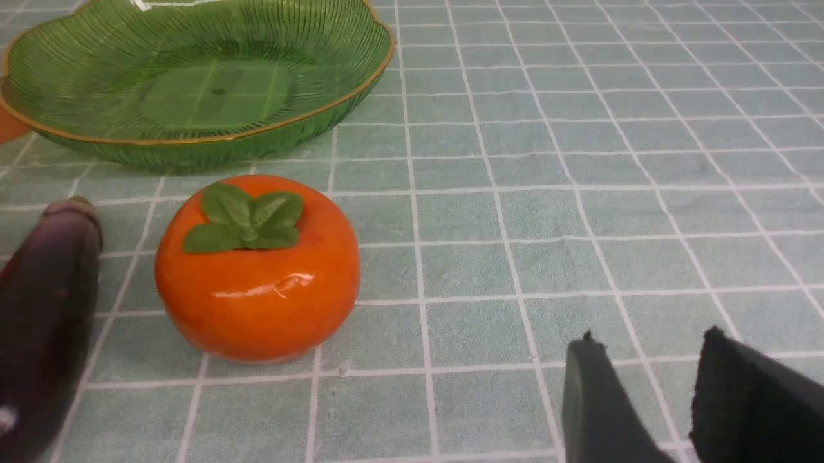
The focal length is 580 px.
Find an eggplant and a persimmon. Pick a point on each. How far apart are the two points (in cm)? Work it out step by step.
Eggplant: at (49, 274), depth ≈ 24.9 cm
Persimmon: at (259, 261), depth ≈ 22.2 cm
Offset in the image plane ≈ 9.7 cm
Depth offset = 24.9 − 22.2 = 2.7 cm
Straight-line distance = √(offset in the image plane² + depth offset²) = √(9.7² + 2.7²) = 10.1 cm
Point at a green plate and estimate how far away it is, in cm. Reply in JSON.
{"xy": [178, 85], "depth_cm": 43.2}
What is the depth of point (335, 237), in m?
0.243
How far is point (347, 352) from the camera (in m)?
0.264
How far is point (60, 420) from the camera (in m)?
0.228
